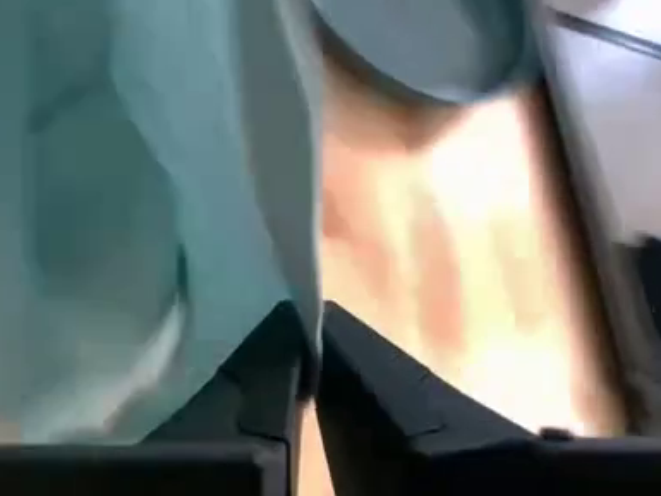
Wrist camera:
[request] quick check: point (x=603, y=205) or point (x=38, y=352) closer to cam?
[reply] Point (x=38, y=352)
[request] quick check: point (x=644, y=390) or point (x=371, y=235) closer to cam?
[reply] Point (x=371, y=235)
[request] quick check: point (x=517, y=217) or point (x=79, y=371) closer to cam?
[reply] Point (x=79, y=371)
